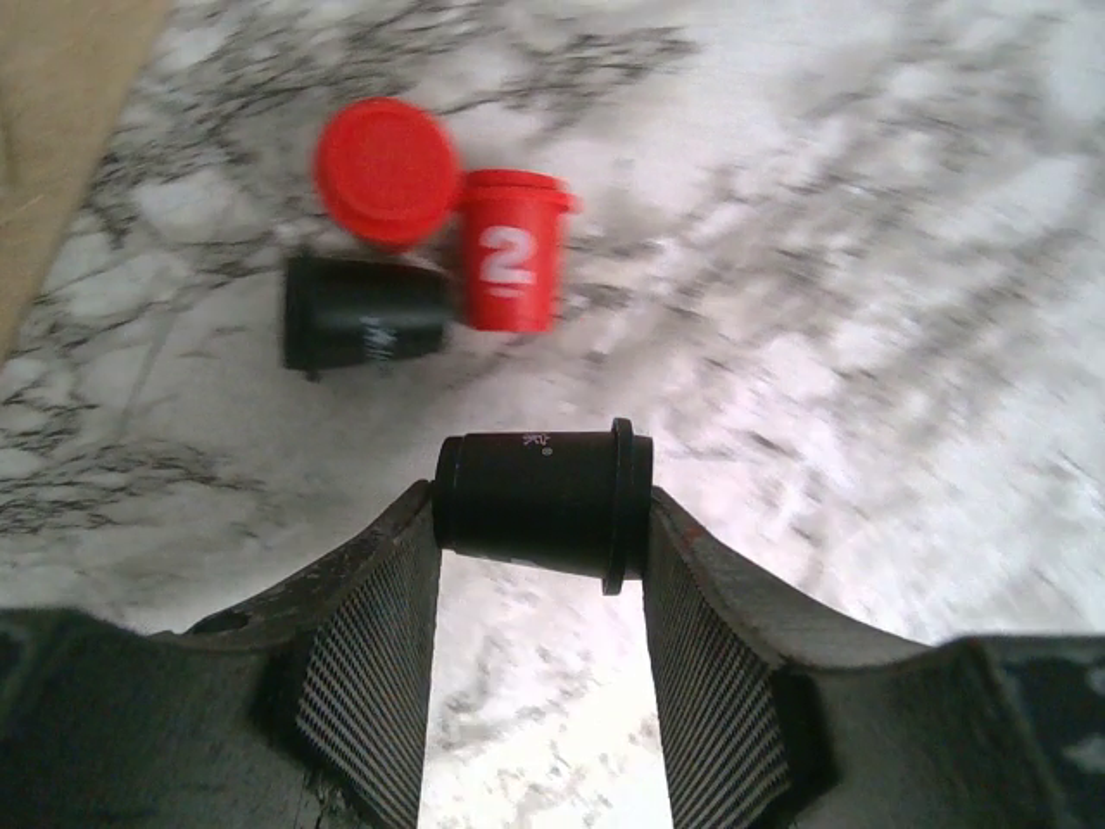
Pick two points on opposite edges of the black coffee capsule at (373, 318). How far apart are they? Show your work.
Actual size ≈ 4.1 cm
Opposite edges: (285, 314), (447, 322)
Size in pixels = √((447 − 285)² + (322 − 314)²) = 162 px
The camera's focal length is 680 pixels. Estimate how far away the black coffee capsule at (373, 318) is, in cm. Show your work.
Distance from the camera = focal length × actual size / size in pixels = 680 × 4.1 / 162 = 17.2 cm
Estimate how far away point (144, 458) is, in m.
0.188
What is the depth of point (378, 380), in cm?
20.2
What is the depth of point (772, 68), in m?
0.233
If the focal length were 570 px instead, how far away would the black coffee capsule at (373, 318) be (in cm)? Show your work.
Distance from the camera = focal length × actual size / size in pixels = 570 × 4.1 / 162 = 14.4 cm
